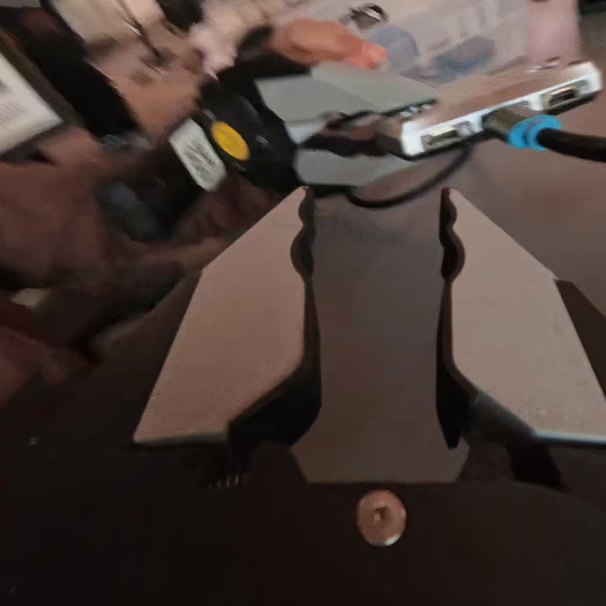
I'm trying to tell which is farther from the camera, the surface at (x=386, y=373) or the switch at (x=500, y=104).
The surface at (x=386, y=373)
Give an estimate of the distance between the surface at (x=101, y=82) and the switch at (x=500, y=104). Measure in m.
3.274 m
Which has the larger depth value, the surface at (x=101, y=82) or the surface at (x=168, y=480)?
The surface at (x=101, y=82)
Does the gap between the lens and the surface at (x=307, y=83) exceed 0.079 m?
Yes
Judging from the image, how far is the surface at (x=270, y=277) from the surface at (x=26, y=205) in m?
0.387 m
